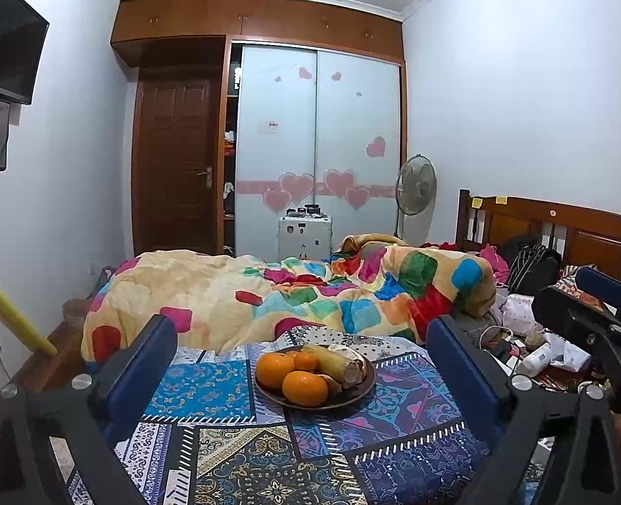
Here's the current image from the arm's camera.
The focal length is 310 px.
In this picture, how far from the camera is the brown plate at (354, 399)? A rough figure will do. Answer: 39 cm
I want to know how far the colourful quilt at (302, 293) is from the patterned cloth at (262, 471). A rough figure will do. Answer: 71 cm
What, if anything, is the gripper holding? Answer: Nothing
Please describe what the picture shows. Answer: The picture shows a bedroom in which a plate of fruit rests on a patterned cloth between dark gripper arms, with a colourful blanket, a wardrobe with sliding doors and a standing fan behind it.
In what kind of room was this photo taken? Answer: A bedroom
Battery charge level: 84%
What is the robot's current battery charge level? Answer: The battery charge level is 84%.
